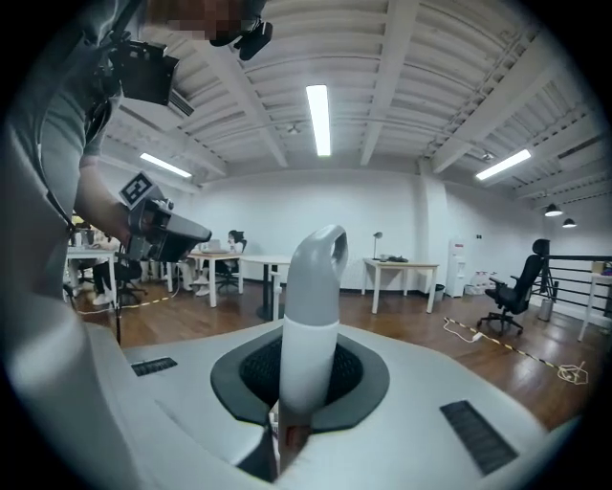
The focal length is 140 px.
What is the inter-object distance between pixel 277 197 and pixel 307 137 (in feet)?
5.617

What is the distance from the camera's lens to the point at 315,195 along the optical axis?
11.922 feet

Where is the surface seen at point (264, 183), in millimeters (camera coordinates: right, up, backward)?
(-1128, 1782, -3854)

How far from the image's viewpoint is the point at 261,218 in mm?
3896

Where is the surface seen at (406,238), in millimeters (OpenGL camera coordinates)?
(2689, 173, -3281)

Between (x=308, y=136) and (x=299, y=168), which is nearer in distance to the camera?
(x=308, y=136)

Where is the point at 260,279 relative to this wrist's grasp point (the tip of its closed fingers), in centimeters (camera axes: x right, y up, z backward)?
(-121.2, -92.2, -379.7)

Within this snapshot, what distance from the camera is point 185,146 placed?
7.893 ft

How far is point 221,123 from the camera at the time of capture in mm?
2192

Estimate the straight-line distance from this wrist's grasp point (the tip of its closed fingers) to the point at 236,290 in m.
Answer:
3.577

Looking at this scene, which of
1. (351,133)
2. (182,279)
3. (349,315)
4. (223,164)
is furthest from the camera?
(223,164)

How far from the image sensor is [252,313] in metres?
2.127

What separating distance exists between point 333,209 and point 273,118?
97.14 inches

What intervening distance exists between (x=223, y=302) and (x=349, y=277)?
9.607 feet

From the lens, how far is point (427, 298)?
9.430 feet

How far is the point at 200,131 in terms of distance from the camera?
7.468 ft

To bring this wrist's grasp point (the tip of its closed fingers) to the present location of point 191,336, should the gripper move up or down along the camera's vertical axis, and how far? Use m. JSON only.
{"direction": "down", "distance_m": 1.020}

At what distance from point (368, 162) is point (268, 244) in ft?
11.635

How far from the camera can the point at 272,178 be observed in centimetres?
381.1

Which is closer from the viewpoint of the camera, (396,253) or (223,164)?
(396,253)

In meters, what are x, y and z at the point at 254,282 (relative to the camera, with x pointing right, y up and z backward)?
(-1.391, -1.064, -3.901)

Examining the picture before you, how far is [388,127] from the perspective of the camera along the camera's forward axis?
224.1cm

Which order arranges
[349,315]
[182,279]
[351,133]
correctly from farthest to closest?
[182,279], [351,133], [349,315]

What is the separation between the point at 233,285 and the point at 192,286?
102.7 centimetres

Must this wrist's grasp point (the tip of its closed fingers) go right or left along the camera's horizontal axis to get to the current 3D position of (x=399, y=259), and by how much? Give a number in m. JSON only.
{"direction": "right", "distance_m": 1.908}

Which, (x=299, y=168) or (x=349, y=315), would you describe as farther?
(x=299, y=168)

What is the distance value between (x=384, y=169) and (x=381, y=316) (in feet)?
11.614
